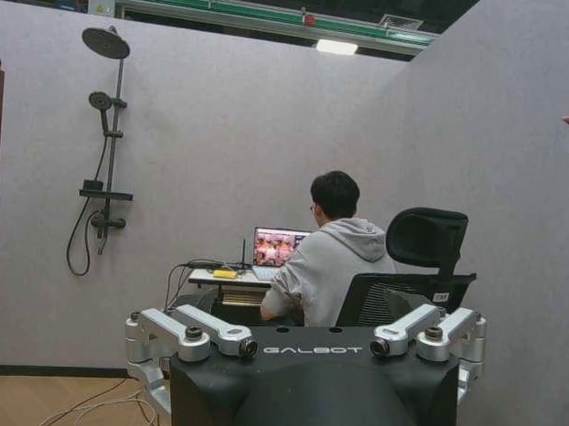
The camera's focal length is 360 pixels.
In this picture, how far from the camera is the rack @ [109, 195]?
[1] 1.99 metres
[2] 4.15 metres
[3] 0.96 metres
1
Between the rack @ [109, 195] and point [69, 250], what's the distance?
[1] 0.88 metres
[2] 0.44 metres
2
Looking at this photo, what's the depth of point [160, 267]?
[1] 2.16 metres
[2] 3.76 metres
1
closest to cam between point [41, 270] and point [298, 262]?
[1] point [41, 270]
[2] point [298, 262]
2
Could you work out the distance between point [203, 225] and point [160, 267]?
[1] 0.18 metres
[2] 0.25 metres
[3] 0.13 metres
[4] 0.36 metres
4
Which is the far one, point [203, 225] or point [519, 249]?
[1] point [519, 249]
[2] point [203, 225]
2
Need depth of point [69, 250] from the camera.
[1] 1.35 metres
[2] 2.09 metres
2
